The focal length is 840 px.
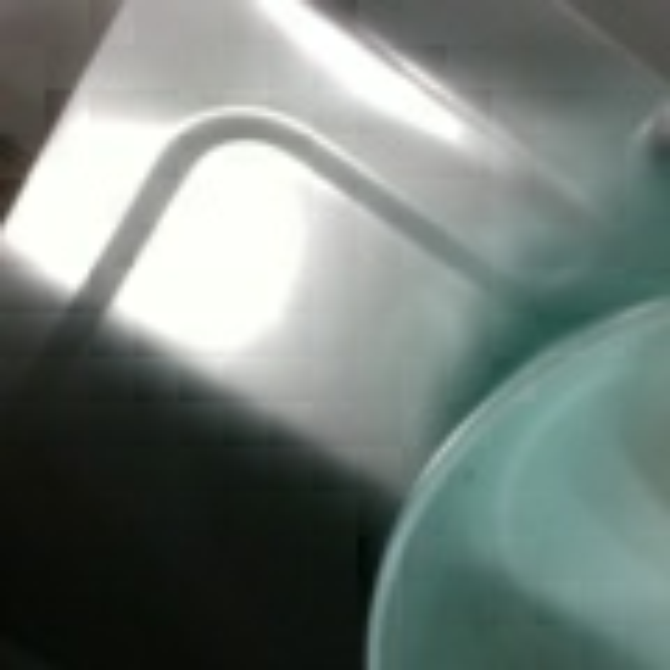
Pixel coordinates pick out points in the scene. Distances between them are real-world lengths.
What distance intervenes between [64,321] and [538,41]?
4.28 inches

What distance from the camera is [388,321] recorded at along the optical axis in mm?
175

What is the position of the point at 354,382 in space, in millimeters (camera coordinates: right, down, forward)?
(-2, 4, 179)

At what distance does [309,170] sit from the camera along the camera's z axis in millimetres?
167

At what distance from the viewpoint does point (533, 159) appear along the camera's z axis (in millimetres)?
160

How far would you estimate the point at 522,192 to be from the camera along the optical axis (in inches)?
6.41

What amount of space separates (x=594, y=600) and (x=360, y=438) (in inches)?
2.57

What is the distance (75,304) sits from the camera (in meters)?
0.177

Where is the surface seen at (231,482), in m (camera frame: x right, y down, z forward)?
(-0.029, 0.027, 0.185)

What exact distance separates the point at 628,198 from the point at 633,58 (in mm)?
25

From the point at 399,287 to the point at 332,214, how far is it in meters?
0.020

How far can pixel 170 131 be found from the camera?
166 mm

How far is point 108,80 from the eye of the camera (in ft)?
0.538

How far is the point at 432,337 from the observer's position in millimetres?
175

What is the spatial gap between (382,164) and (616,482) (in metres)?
0.084

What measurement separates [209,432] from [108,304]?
34 mm

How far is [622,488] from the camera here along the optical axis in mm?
183

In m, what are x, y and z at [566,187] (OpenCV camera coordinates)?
(0.039, -0.033, 0.161)
